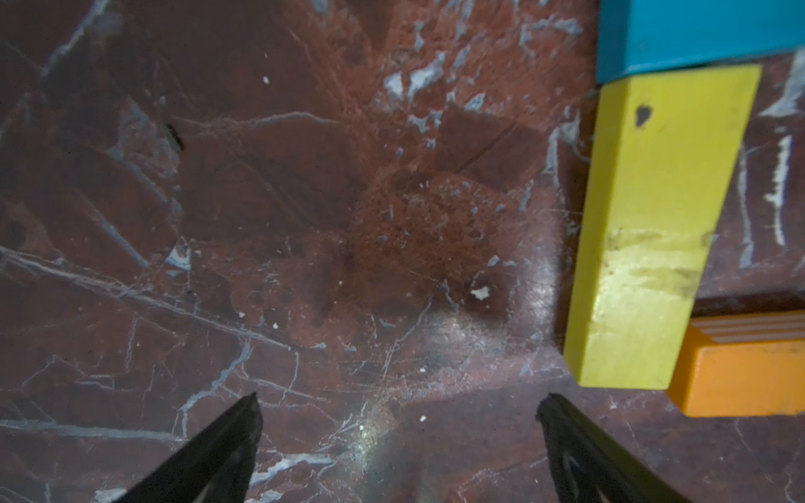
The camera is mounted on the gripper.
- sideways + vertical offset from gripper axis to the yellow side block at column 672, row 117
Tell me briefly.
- Jog 6.7 cm to the right and 8.4 cm up.
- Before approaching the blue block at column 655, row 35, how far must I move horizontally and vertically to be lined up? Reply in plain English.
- 5.9 cm to the right and 10.0 cm up to line up with the blue block at column 655, row 35.
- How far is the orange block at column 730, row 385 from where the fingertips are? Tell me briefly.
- It measures 10.7 cm.
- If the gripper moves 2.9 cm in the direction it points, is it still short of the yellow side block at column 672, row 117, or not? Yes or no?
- no
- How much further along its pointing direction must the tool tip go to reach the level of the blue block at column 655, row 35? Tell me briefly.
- 1.7 cm or so.
